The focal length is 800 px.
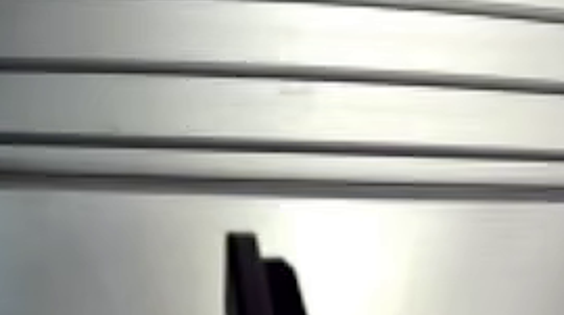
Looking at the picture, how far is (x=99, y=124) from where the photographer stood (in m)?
0.500

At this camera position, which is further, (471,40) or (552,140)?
(552,140)

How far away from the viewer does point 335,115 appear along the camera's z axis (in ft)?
1.707

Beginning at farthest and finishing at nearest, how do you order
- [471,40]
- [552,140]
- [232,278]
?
[552,140] > [471,40] > [232,278]

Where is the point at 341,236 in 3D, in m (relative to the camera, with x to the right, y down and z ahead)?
(0.041, 0.054, 0.543)

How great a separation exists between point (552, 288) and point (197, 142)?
0.964 feet

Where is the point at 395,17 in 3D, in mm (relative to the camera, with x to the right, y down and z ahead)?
(73, -88, 499)

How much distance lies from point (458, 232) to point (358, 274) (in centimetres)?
7.7

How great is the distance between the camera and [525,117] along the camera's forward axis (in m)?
0.539

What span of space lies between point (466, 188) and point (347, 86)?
11.7 cm

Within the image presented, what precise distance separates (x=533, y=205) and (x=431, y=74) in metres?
0.126

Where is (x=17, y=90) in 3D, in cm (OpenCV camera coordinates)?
(-16.6, -4.2, 48.4)

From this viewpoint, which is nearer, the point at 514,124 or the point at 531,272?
the point at 514,124

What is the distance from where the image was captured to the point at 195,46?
19.27 inches

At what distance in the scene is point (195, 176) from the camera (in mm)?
525

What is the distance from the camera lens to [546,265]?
1.894 feet

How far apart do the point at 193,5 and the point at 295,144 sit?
11.6cm

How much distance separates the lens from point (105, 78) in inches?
19.28

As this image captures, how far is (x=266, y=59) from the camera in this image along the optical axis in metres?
0.499

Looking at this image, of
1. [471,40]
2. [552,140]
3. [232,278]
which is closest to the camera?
[232,278]

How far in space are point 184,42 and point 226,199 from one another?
10.5 centimetres

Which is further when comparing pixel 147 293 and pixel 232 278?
pixel 147 293

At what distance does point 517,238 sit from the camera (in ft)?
1.851
